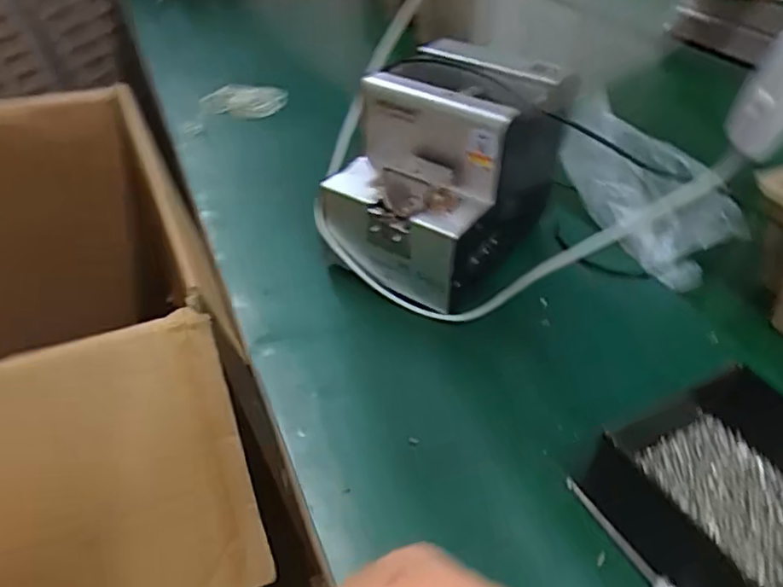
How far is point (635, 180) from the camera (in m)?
0.498
